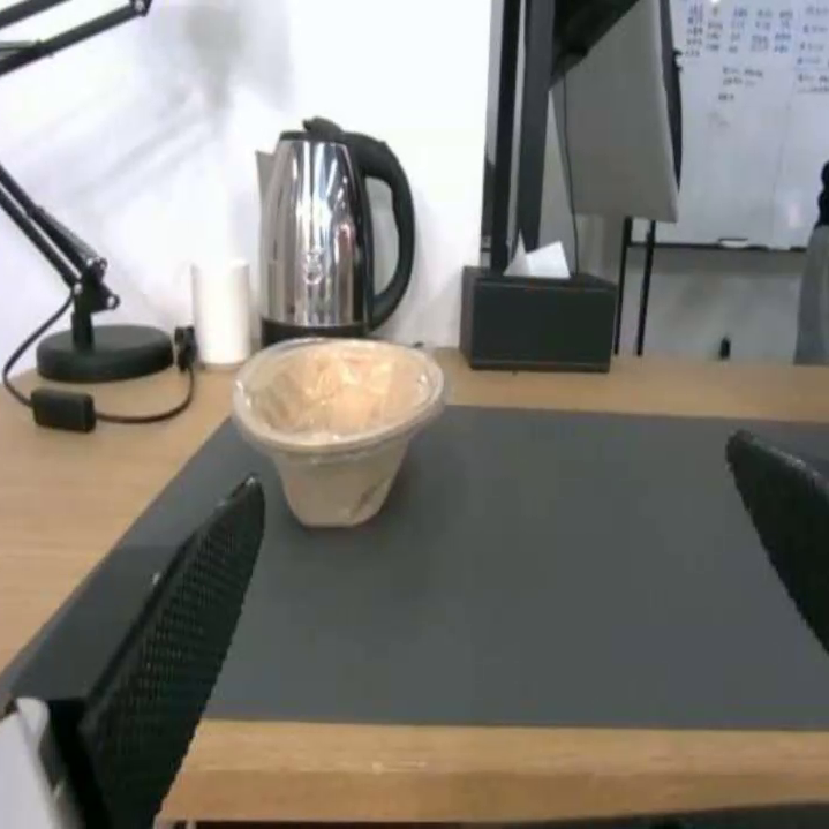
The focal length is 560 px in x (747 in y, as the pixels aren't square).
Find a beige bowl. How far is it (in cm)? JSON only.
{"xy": [332, 406], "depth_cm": 46.8}
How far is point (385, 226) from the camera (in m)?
0.833
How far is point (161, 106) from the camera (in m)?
0.799
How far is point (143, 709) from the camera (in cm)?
7.4
